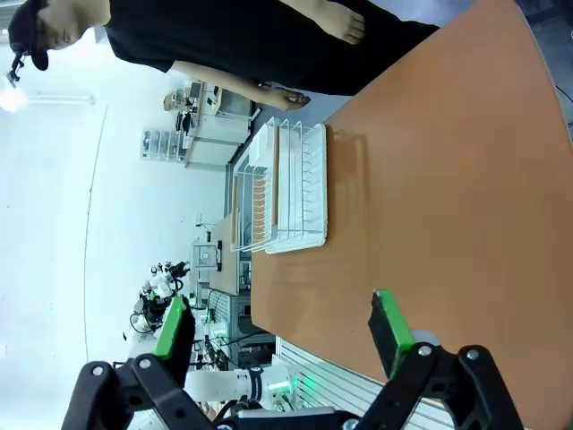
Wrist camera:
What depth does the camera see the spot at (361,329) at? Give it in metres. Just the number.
0.62
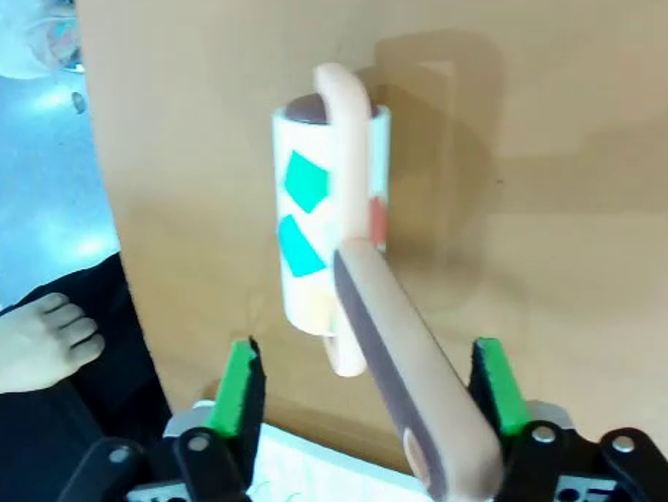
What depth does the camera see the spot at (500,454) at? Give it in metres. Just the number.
0.10
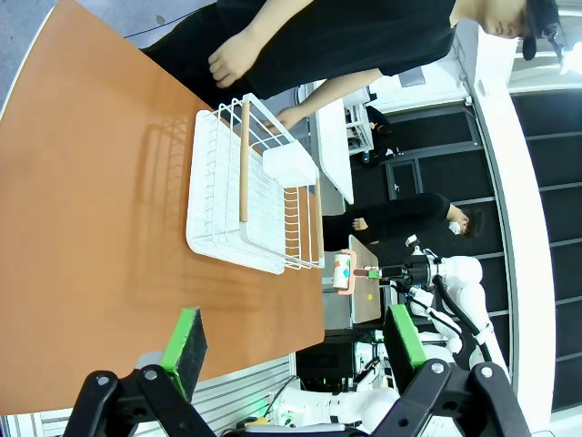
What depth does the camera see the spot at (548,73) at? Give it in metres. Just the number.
2.65
